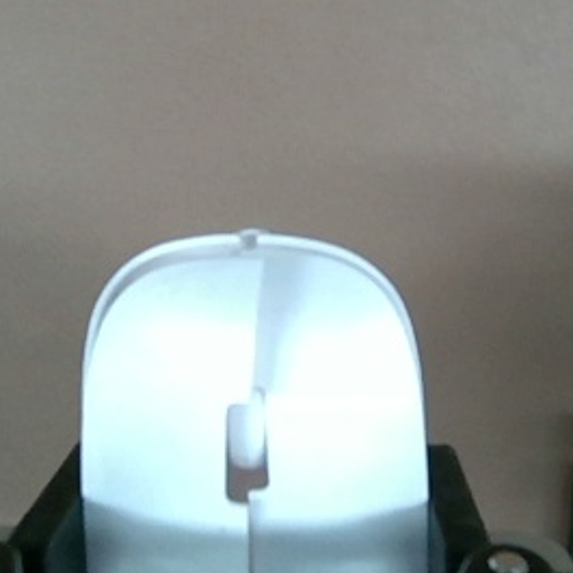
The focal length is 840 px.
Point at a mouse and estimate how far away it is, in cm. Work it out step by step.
Position in the image: (254, 470)
Opposite edges: (81, 468), (427, 468)
Size in the image = 427 - 81 = 346 px
True size ~ 5.5 cm
Depth = focal length * true size / size in the image = 840 * 5.5 / 346 = 13.4 cm
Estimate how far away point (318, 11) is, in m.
0.324
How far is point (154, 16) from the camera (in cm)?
32.2
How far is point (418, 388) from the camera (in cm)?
13.5
